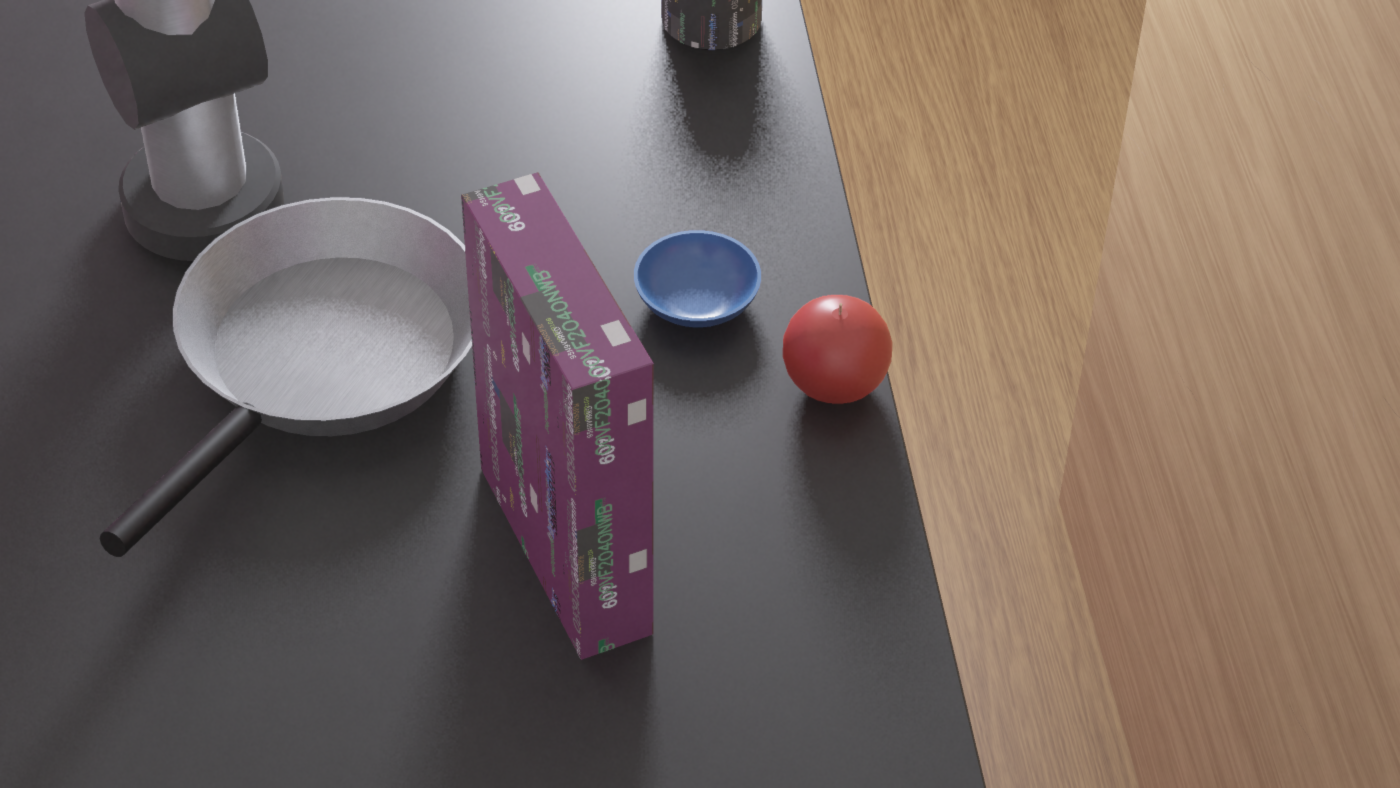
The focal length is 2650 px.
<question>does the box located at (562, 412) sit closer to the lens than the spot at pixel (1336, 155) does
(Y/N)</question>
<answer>Y.</answer>
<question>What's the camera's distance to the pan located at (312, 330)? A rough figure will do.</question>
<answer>2.1 meters.</answer>
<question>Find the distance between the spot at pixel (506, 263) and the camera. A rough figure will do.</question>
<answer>1.7 meters.</answer>
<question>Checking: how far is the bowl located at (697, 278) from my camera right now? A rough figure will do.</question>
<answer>2.1 meters.</answer>
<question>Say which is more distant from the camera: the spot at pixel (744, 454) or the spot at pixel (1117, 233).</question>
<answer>The spot at pixel (1117, 233).</answer>
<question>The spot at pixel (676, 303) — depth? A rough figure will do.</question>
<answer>2.1 meters.</answer>
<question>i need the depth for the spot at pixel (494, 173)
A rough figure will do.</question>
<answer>2.2 meters.</answer>
